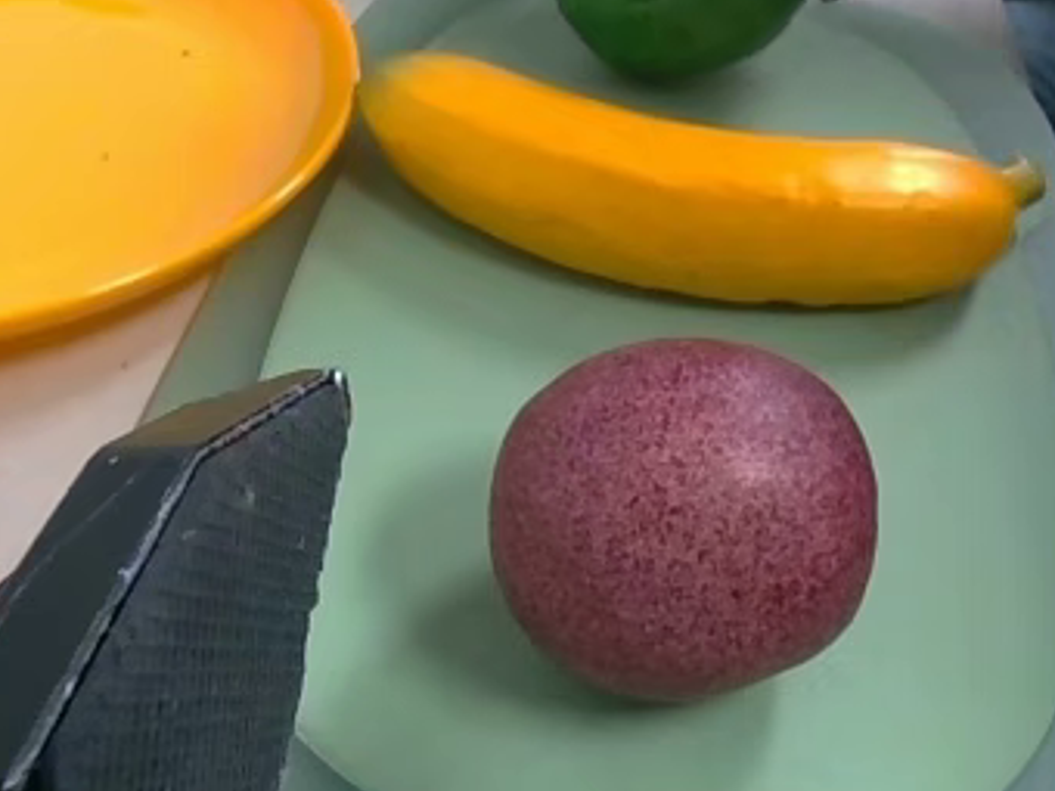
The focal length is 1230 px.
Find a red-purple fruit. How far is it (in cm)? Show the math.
Position in the image: (687, 519)
Edges: (491, 521), (876, 521)
Size in the image = 876 − 491 = 385 px
Real size ≈ 5.9 cm
Distance = focal length × real size ÷ size in the image = 1230 × 5.9 ÷ 385 = 18.8 cm
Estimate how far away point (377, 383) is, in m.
0.251
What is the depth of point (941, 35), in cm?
40.4
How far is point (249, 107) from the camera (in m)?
0.317
